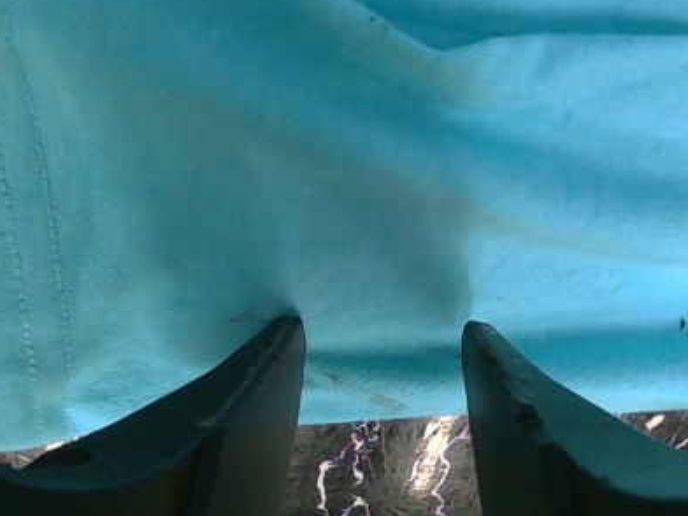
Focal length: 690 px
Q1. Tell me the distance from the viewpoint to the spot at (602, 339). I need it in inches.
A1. 6.4 in

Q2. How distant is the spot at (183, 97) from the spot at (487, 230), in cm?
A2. 6.5 cm

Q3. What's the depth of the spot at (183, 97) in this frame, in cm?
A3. 11.5 cm

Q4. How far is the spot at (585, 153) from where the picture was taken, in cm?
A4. 13.5 cm

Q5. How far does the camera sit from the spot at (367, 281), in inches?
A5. 5.6 in

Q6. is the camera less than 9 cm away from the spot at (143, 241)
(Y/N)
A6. N

